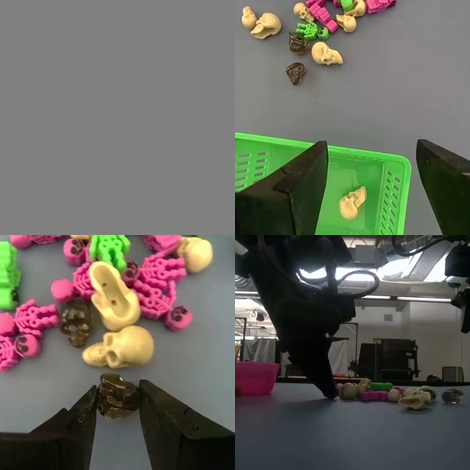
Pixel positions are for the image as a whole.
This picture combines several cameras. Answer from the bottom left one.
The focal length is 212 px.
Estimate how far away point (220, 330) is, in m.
0.112
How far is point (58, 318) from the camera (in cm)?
11.2
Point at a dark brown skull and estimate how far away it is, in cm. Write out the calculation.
Position in the image: (118, 388)
Edge pixels: (118, 375), (118, 418)
Size in pixels = 418 - 375 = 43 px
True size ~ 2.0 cm
Depth = focal length * true size / size in pixels = 212 * 2.0 / 43 = 9.9 cm
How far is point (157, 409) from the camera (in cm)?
7.5
